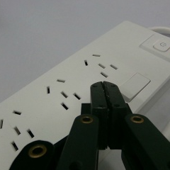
> I want the depth gap: how far behind the spot at (156, 88) is the switch located at (161, 46), in mm? Tell me briefly.
Looks like 25 mm.
> Between the spot at (71, 131) and the spot at (33, 40), which is nearer the lens? Tell me briefly.
Should be the spot at (71, 131).
> The switch located at (161, 46) is how far from the spot at (71, 131), in mm? Tell me briefly.
126 mm or so.
> Compare the spot at (15, 83) with the spot at (132, 85): which one is closer to the camera? Answer in a sentence.
The spot at (132, 85) sits closer.
> How far are the spot at (59, 52) and the spot at (132, 85) from each other, in mm? Tell me briefly.
approx 112 mm
